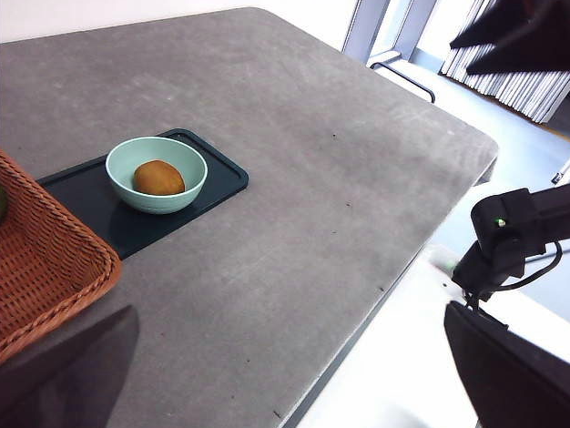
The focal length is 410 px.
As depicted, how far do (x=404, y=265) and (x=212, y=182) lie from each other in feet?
1.00

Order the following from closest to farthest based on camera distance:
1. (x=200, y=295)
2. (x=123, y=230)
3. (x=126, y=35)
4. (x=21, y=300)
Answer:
(x=21, y=300) < (x=200, y=295) < (x=123, y=230) < (x=126, y=35)

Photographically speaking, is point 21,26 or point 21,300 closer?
point 21,300

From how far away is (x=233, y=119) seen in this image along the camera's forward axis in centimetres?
75.4

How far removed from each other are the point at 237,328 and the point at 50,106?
471 mm

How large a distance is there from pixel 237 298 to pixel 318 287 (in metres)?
0.11

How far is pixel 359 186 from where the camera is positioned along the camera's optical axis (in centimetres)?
70.2

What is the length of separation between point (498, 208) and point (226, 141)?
0.43 m

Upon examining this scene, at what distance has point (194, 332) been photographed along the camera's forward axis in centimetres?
44.0

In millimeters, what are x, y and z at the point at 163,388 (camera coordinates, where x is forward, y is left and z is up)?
(393, 114, -164)

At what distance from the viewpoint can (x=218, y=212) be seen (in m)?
0.58

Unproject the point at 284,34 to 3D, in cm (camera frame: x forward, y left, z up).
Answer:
(110.4, 0.1, 47.8)

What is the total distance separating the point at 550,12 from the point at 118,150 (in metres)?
0.47

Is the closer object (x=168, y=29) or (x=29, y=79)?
(x=29, y=79)

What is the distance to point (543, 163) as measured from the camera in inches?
108.97

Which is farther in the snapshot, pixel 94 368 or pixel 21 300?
pixel 21 300

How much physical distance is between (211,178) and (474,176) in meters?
0.53

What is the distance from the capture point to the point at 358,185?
70.4 cm

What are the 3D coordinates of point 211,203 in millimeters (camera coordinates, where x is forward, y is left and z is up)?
(583, 103, 15)

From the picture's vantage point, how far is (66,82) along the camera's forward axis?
710 millimetres

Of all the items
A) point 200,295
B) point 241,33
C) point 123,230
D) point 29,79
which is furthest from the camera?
point 241,33

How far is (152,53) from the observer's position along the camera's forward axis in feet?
2.80

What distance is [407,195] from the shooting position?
2.355ft
